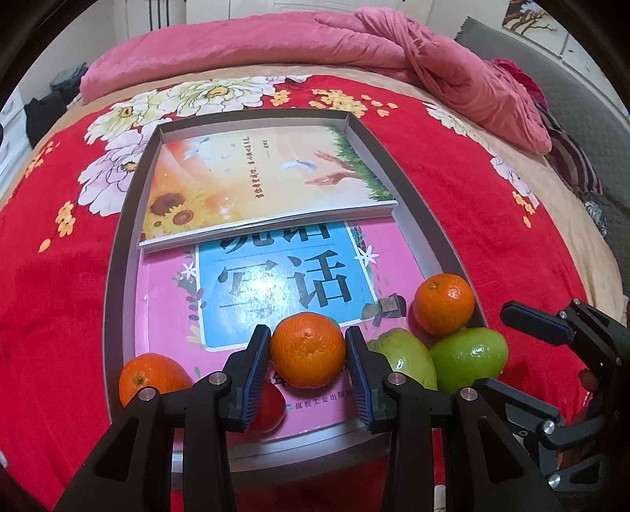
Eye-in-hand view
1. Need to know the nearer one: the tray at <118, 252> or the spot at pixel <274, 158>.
The tray at <118, 252> is the nearer one.
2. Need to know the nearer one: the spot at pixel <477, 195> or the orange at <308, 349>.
The orange at <308, 349> is the nearer one.
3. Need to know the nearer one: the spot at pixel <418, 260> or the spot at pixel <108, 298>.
The spot at pixel <108, 298> is the nearer one.
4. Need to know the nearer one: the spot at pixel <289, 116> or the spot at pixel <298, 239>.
The spot at pixel <298, 239> is the nearer one.
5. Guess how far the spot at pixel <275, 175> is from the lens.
That's 19.2cm.
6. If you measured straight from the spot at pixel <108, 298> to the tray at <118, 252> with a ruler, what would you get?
Best guess: 3.4cm.
